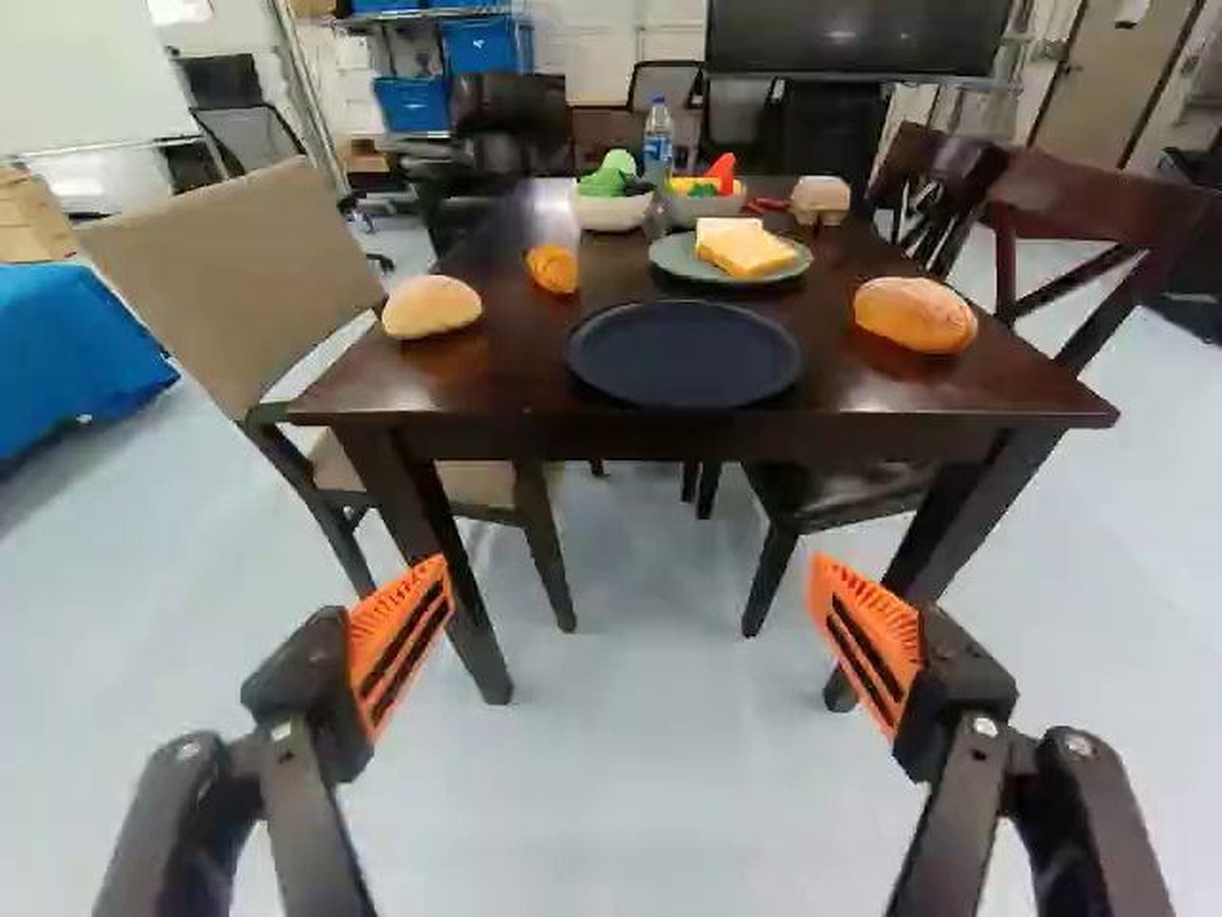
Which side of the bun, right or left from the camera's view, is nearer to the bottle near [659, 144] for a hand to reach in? right
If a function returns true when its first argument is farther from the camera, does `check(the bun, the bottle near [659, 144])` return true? no
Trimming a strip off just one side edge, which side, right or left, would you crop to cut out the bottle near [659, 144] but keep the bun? right
